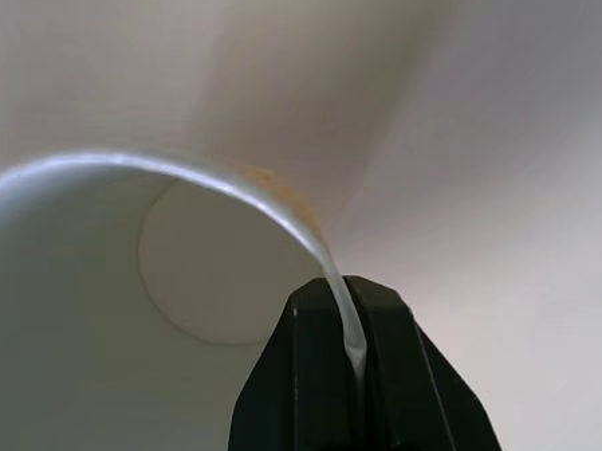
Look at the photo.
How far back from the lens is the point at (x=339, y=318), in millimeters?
72mm.
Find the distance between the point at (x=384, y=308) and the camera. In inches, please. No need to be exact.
3in.
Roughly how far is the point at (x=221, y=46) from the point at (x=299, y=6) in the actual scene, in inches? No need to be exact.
1in.
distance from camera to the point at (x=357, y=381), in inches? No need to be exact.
3in.
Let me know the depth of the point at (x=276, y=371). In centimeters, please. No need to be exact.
7cm.
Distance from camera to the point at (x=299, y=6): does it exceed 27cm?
No.
